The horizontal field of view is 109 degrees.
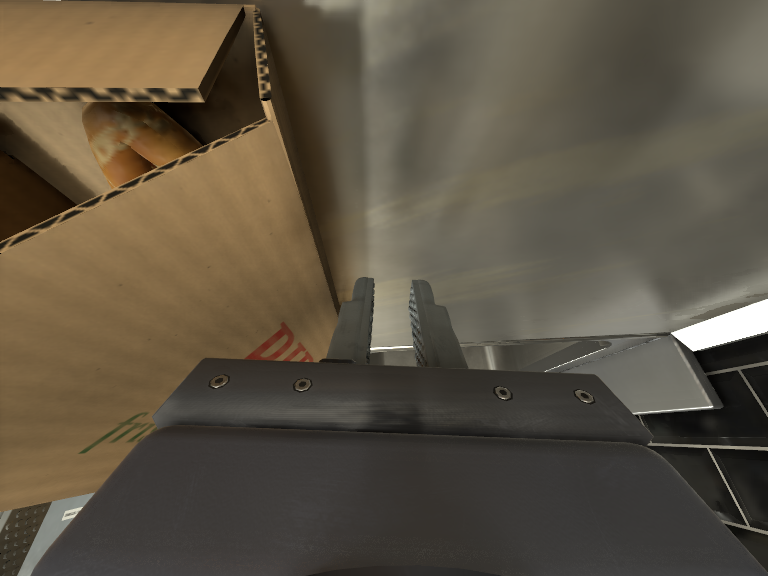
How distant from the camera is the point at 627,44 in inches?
3.98

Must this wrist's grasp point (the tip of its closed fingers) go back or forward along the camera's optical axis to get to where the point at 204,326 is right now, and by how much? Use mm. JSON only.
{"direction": "back", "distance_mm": 69}

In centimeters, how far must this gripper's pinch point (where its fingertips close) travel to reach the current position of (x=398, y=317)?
16.7

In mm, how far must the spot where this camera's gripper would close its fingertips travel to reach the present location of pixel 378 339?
247

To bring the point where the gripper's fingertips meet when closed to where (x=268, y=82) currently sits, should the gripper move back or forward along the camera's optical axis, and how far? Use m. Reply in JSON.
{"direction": "back", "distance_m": 0.097}

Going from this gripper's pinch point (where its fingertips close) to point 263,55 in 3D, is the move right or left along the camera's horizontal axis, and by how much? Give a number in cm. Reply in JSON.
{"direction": "left", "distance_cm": 3.7}

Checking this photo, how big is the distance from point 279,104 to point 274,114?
16 mm

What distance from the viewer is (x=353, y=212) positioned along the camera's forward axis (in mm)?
170

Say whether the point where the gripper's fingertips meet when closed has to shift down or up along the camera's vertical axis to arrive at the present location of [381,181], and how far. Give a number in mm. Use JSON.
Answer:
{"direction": "up", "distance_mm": 61}

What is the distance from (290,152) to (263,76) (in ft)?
0.060

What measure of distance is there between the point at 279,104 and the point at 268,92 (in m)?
0.015

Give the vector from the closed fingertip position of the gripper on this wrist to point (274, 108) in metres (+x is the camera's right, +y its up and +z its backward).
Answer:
(-0.031, 0.046, 0.098)

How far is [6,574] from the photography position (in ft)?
0.446

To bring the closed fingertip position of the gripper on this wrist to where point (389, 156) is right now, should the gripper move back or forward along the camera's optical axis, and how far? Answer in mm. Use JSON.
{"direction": "back", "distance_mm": 27}

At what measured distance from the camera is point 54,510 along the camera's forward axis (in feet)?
9.187

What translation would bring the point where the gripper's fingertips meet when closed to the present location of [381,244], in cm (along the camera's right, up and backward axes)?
(-0.7, 3.5, -3.6)

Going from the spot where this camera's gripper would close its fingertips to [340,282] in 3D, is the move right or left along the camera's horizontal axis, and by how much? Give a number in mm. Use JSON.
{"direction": "left", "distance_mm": 44}

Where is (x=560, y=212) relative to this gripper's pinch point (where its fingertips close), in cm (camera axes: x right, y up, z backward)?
(11.1, 5.3, -1.6)

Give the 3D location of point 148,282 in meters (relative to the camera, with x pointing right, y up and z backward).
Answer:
(-0.060, 0.001, -0.070)

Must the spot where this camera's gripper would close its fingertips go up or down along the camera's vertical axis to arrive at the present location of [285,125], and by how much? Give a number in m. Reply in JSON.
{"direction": "up", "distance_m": 0.053}
